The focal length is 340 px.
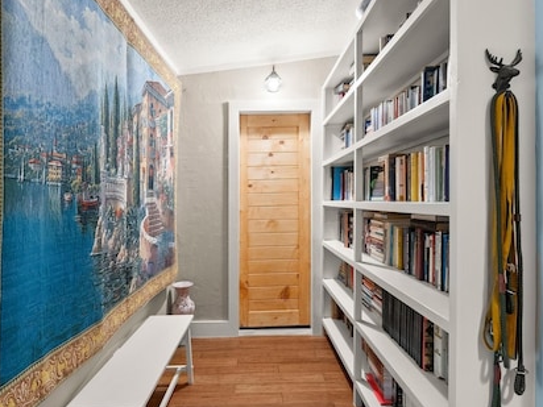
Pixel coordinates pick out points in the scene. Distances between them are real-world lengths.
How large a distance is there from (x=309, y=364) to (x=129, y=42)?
2425 millimetres

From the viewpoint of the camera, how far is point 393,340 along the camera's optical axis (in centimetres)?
173

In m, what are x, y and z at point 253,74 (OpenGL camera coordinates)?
(-0.17, 1.16, -3.00)

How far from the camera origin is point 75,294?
4.07 ft

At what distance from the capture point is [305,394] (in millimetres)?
2131

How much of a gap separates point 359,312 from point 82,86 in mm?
1837

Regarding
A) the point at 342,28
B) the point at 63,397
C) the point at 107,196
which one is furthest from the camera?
the point at 342,28

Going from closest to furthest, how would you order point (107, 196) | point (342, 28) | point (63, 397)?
point (63, 397) → point (107, 196) → point (342, 28)

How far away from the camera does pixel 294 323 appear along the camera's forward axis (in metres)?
3.19

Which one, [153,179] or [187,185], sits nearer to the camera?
[153,179]

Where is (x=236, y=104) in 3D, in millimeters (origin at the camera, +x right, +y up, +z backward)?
(-319, 879, -2959)

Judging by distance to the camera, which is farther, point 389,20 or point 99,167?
point 389,20

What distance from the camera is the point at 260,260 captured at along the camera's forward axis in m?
3.17

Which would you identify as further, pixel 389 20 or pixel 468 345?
pixel 389 20

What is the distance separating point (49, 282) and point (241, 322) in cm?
227

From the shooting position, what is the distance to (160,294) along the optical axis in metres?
2.55

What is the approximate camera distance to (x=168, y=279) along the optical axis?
246 centimetres

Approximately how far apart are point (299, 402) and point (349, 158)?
5.44ft

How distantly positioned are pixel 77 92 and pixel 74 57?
0.13 meters

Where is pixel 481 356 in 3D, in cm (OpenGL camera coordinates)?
(59, -43, -98)

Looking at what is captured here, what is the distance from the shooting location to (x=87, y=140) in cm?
132

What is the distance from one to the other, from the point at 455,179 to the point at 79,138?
1303 millimetres

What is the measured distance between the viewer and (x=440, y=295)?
4.35 ft
